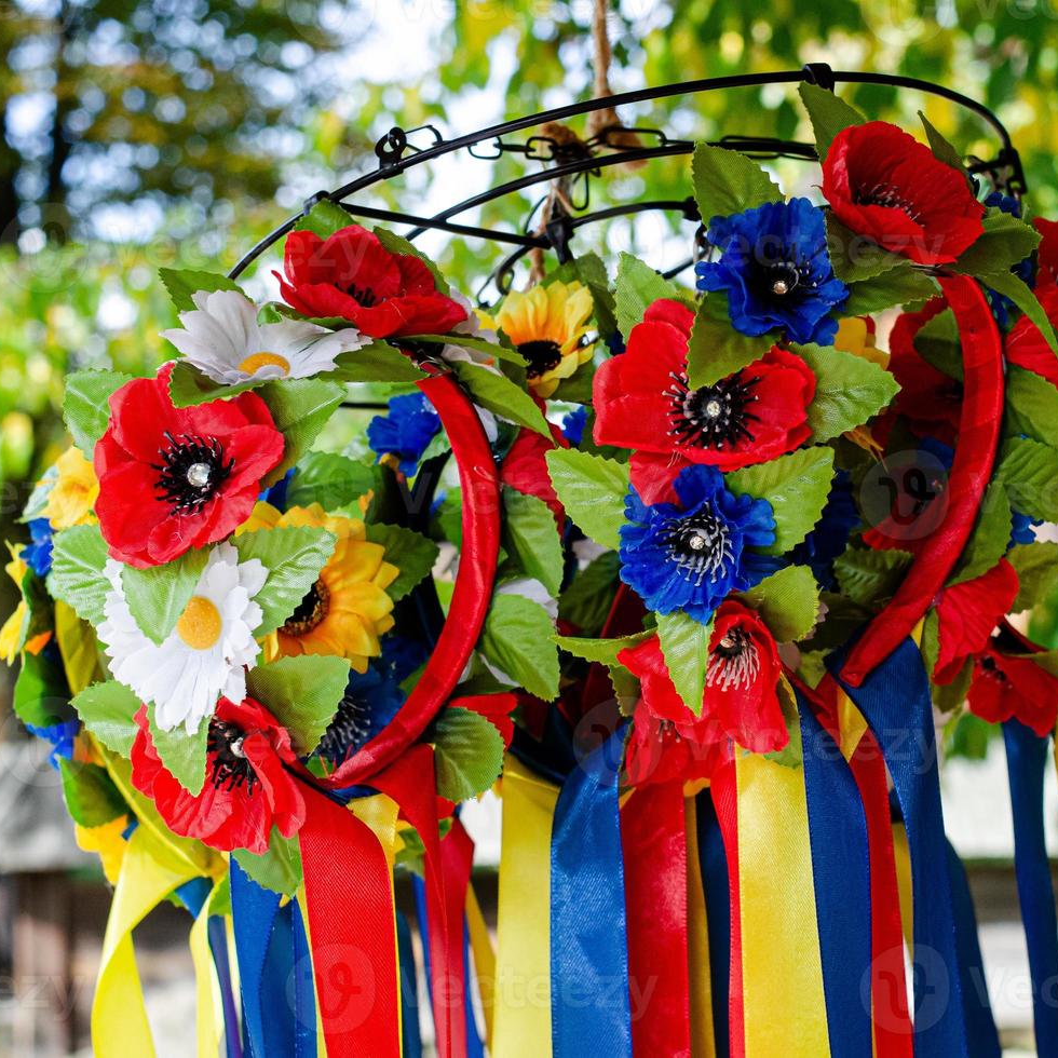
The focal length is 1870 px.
will need to grip the red poppy flower located at [703, 411], how wide is it
3.0 in
Is the yellow sunflower located at [337, 589] small enough across to fit a 1 in opening?
no
real length of the white daisy flower located at [254, 341]?
2.9 in
